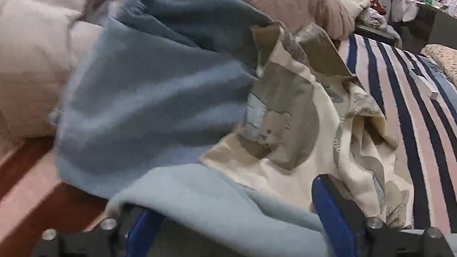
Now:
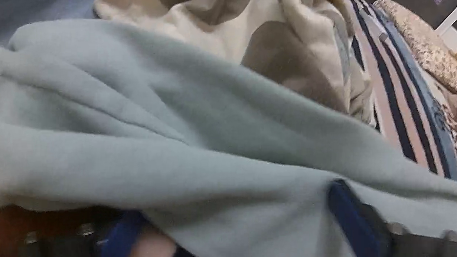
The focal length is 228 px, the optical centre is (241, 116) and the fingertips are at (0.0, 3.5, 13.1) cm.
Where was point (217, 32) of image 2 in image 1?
[295, 174]
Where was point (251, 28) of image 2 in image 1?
[319, 170]
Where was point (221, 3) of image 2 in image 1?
[295, 151]
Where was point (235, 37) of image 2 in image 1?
[308, 176]
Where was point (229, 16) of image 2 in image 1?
[303, 159]
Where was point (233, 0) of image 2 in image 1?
[304, 148]
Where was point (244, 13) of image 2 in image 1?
[313, 155]
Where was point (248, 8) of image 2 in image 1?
[315, 150]
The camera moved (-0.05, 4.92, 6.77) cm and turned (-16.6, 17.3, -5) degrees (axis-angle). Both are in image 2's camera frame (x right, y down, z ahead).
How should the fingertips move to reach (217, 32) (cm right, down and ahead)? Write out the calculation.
Same point in image 1: (295, 174)
Lens distortion: too large to triangulate
Depth: about 13.9 cm
Right of the camera: about -1.5 cm
Down from the camera: about -5.4 cm
From the fingertips = (right, down, depth) - fingertips = (-1.5, -5.4, 13.9) - (0.0, 3.5, 13.1) = (-1.5, -8.9, 0.8) cm
Between the fingers? no
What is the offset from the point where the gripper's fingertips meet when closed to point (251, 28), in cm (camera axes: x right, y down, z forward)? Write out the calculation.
Same point in image 1: (319, 170)
Lens distortion: too large to triangulate
Depth: about 13.6 cm
Right of the camera: about 0.7 cm
Down from the camera: about -5.6 cm
From the fingertips = (right, down, depth) - fingertips = (0.7, -5.6, 13.6) - (0.0, 3.5, 13.1) = (0.7, -9.1, 0.5) cm
Between the fingers? no
